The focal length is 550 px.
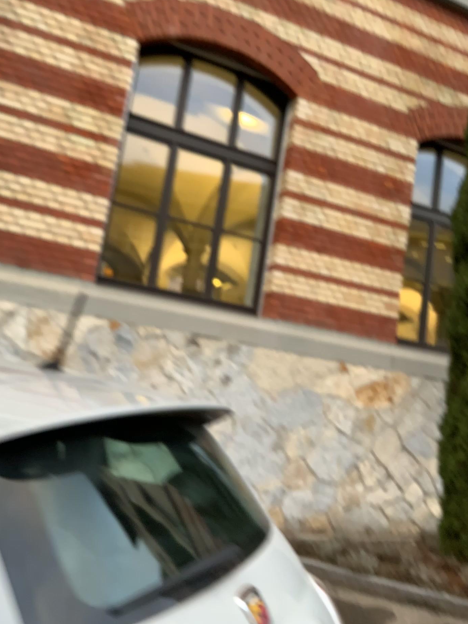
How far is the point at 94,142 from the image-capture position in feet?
16.0

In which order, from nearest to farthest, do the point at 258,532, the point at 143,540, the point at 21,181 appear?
the point at 143,540, the point at 258,532, the point at 21,181

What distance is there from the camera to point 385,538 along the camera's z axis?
4.48 meters

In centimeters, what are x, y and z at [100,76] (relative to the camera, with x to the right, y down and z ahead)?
(-120, -211, 491)

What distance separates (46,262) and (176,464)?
3658mm

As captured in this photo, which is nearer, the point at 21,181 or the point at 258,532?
the point at 258,532

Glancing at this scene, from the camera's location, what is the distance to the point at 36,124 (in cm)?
469

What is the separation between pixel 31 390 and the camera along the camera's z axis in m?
1.16

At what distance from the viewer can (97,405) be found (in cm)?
116

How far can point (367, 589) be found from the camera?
13.1 ft

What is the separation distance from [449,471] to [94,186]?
3.81 m

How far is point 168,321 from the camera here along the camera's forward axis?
4960 mm

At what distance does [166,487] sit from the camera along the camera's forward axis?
4.23 ft

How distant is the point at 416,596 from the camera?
393 centimetres

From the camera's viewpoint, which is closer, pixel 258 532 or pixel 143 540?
pixel 143 540

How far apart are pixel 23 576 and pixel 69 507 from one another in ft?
0.51

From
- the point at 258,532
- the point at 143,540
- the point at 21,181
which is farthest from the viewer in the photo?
the point at 21,181

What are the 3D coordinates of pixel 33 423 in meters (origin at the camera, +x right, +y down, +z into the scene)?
(-0.36, 0.20, 1.00)

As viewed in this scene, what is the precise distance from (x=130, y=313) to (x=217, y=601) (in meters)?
3.76

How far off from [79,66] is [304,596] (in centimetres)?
469

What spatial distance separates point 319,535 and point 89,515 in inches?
156

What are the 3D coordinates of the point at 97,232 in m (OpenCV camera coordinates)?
(-1.21, -0.71, 4.89)
